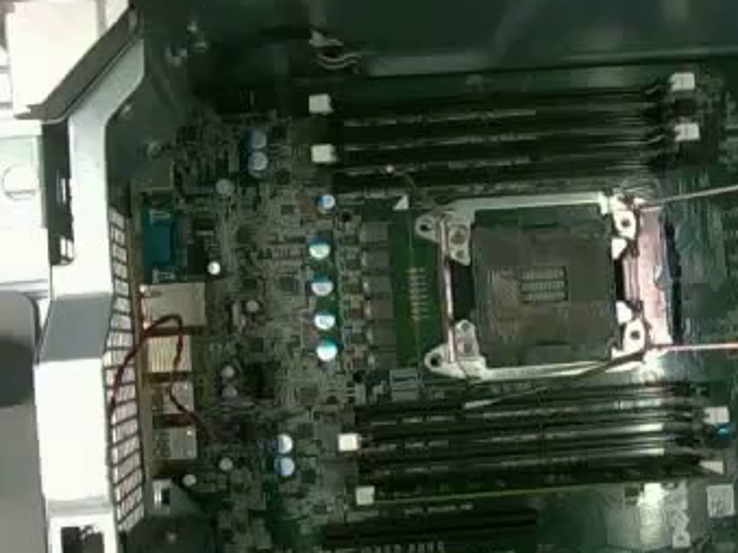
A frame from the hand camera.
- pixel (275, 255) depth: 357mm
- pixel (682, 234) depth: 370mm
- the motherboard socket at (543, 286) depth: 361mm
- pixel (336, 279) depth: 357mm
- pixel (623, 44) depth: 352mm
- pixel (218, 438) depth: 348mm
